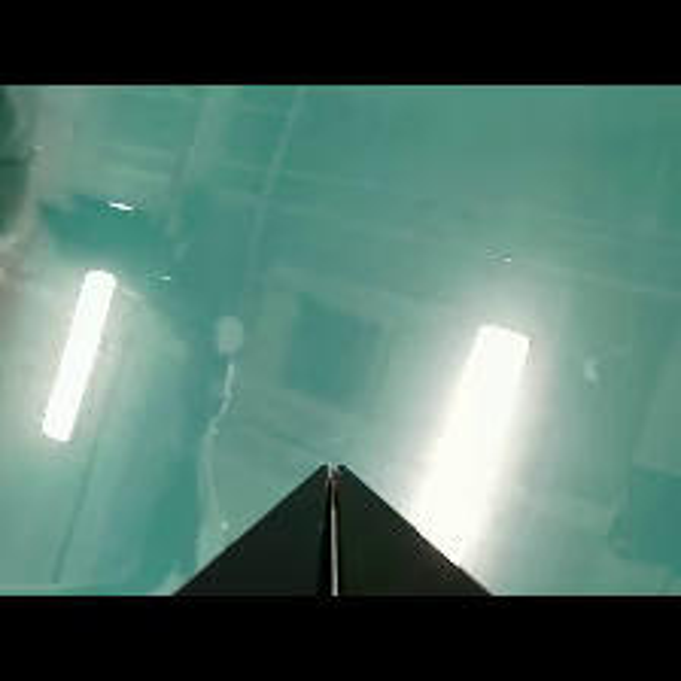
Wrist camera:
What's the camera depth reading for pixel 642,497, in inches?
11.8 inches

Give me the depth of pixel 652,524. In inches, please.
11.7 inches

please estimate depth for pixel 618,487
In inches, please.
12.0 inches

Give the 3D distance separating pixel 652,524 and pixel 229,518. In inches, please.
8.8 inches

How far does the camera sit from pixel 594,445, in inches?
12.2 inches

